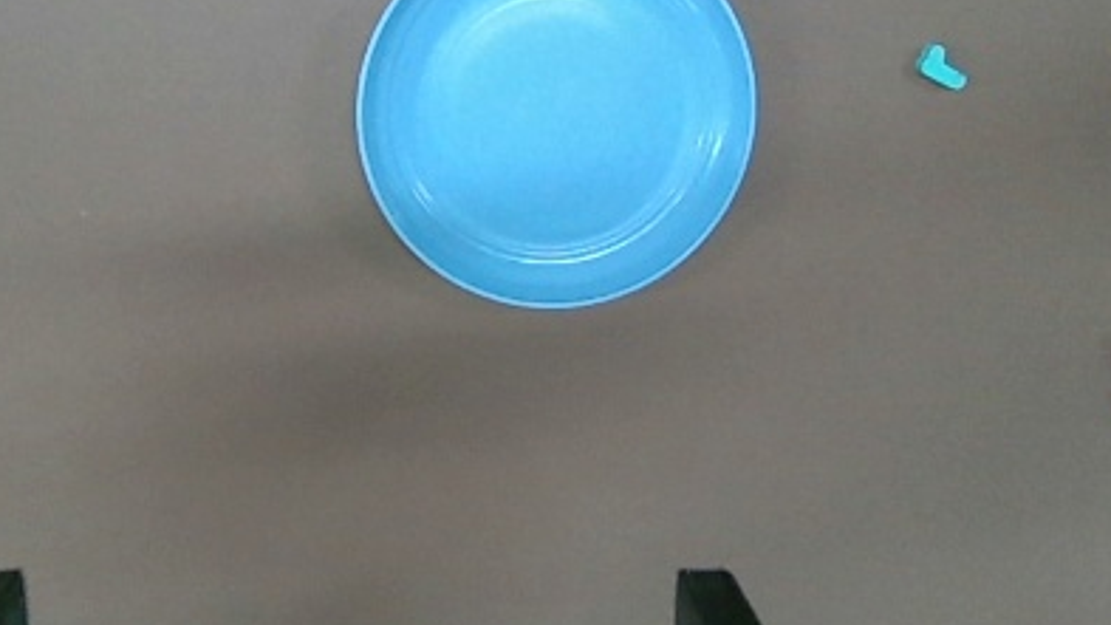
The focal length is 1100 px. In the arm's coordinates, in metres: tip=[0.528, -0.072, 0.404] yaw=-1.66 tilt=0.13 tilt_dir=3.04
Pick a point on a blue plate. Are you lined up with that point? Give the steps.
Blue plate: pixel (555, 111)
Spot straight below the gripper: (404, 130)
Offset right in the picture ≈ 0.077 m
Offset up in the picture ≈ 0.007 m
Picture right, in the arm's axes = (cos(yaw), sin(yaw)) = (cos(-1.66), sin(-1.66)) = (-0.089, -0.996)
Picture up, in the arm's axes = (-sin(yaw), cos(yaw)) = (0.996, -0.089)
Move = offset right × picture right + offset up × picture up = 0.077 × (-0.089, -0.996) + 0.007 × (0.996, -0.089) = (0.000, -0.077) m
Goal = tip + move = (0.528, -0.072) + (0.000, -0.077) = (0.528, -0.149) m
Length of the move = √(0.000² + (-0.077)²) = 0.077 m
Lined up (within 0.02 m)? 0.077 ≥ 0.02, so no
